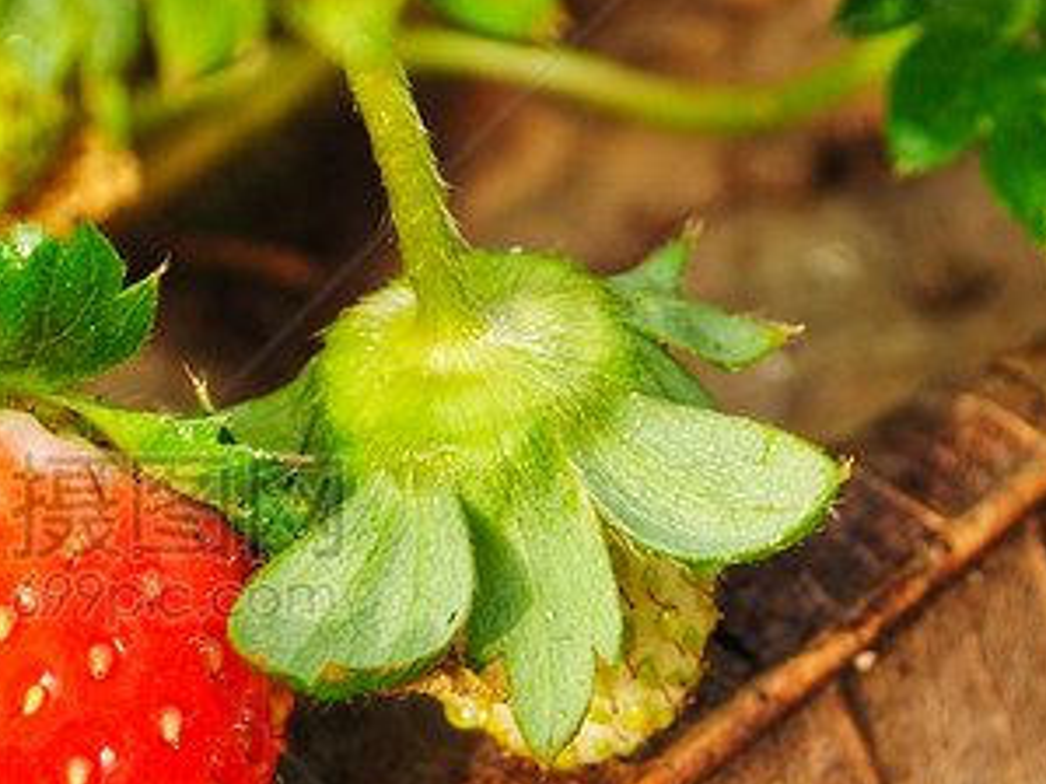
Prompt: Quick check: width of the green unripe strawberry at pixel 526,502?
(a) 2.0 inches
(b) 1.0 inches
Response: (b) 1.0 inches

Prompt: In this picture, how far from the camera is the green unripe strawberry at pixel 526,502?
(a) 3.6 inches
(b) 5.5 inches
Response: (b) 5.5 inches

